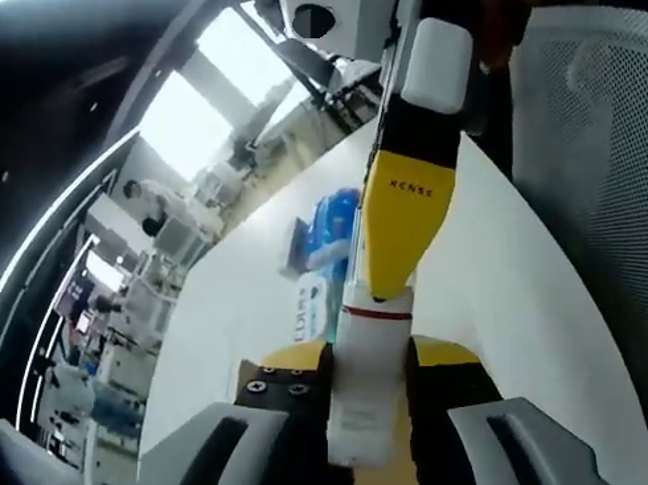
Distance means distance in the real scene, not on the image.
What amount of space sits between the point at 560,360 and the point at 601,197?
147mm

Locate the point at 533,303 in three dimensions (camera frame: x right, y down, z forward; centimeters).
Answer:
(19.1, 6.2, 20.3)

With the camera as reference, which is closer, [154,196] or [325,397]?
[325,397]

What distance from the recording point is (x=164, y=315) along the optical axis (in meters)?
2.421

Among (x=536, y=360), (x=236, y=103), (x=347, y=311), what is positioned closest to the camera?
(x=347, y=311)

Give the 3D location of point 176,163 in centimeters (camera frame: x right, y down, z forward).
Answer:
(-305.1, -151.9, 499.2)

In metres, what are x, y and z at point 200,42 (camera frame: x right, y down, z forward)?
(-2.381, -3.453, 3.736)

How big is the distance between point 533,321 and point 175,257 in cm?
308.9

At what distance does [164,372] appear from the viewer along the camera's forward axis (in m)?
0.735

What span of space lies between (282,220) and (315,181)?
13.2 centimetres

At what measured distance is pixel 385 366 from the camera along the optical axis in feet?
0.318

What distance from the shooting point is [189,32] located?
3.360 meters

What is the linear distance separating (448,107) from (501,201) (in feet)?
0.917

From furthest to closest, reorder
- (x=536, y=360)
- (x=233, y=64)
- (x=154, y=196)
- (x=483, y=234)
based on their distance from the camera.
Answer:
(x=233, y=64), (x=154, y=196), (x=483, y=234), (x=536, y=360)

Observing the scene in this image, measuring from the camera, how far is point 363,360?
0.100 meters

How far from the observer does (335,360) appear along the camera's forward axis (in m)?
0.103

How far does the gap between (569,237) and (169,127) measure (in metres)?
5.974

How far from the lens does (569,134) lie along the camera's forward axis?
16.5cm

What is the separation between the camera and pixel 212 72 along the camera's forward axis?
4097mm

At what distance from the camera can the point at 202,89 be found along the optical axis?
14.047 ft

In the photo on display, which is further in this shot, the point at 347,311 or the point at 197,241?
the point at 197,241

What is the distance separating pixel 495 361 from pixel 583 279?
0.437ft

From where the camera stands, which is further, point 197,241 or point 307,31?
point 197,241
